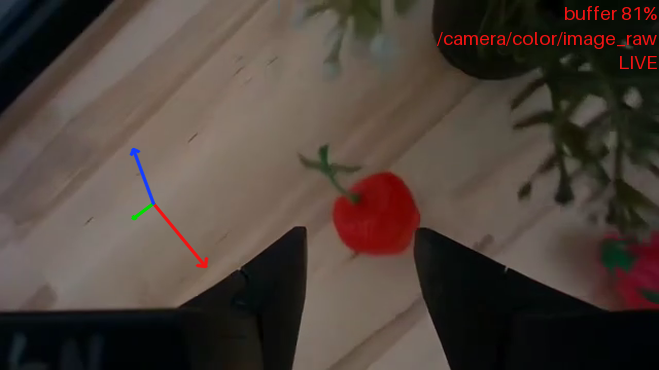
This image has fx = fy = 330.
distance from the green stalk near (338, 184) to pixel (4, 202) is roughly 19.6 centimetres
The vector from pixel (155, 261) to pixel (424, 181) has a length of 15.2 centimetres.
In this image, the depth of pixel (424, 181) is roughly 17.2 centimetres.
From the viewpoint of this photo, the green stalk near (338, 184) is 17.4 centimetres away.
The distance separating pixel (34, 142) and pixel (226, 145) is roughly 11.7 centimetres.
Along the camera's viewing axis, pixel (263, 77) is 18.2 centimetres out.
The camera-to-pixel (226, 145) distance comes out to 18.2 centimetres.
